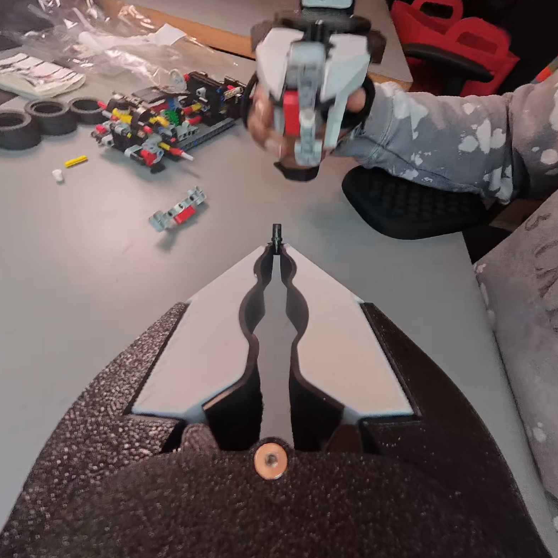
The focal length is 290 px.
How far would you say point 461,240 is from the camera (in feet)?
1.125

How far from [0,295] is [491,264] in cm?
43.6

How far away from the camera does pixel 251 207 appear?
31.3cm

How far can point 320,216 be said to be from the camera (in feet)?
1.062

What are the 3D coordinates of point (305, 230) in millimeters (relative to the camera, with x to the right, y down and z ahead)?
(29, -53, 306)

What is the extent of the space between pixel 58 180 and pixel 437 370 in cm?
35.4

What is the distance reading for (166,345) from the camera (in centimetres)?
8.0

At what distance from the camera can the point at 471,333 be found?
0.264 m

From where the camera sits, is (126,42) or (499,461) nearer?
(499,461)

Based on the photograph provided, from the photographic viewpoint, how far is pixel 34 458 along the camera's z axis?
0.158m

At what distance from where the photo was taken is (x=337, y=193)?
1.167 feet

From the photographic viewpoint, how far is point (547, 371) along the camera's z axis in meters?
0.210

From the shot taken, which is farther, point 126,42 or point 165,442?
point 126,42

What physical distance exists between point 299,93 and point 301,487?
0.496 ft

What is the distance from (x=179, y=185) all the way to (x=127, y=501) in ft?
1.025

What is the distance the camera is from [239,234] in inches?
11.22

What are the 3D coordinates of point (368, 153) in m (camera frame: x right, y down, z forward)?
(0.101, -0.142, 0.321)

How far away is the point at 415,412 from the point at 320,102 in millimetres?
142

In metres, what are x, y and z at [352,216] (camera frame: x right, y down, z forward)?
(0.087, -0.074, 0.334)

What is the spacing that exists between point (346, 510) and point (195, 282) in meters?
0.217
